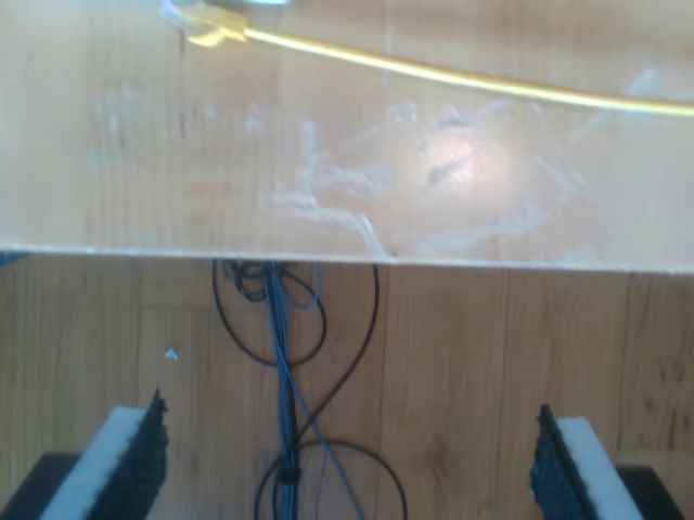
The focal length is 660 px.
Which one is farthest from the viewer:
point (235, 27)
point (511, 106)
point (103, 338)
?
point (103, 338)

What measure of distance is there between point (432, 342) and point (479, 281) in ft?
0.346

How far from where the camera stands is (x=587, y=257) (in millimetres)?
313

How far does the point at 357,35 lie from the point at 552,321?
0.686 metres

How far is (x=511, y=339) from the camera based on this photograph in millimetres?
902

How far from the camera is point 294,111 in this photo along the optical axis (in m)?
0.297

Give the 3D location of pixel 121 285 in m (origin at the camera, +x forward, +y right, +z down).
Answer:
(0.860, -0.302, 0.037)

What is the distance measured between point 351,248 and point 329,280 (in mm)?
570

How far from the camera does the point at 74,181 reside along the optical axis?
295mm

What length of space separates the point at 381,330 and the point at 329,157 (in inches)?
23.93

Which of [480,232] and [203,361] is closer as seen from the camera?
[480,232]

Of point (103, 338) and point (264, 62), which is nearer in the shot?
point (264, 62)

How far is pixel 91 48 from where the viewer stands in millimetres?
290

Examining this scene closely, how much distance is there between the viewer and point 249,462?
35.19 inches

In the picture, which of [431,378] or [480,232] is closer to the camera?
[480,232]

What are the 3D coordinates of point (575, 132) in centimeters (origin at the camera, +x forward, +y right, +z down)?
(30.7, 10.2, -5.8)

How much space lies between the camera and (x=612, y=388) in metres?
0.917

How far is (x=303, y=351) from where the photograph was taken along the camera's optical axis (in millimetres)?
886

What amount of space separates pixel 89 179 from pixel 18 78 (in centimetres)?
5.2

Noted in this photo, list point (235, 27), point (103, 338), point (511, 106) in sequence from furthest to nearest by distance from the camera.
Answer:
point (103, 338) → point (511, 106) → point (235, 27)

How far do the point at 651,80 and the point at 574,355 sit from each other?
2.175 feet

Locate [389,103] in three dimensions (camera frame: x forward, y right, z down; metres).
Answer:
(0.300, 0.016, -0.070)

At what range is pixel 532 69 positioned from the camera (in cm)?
30.2
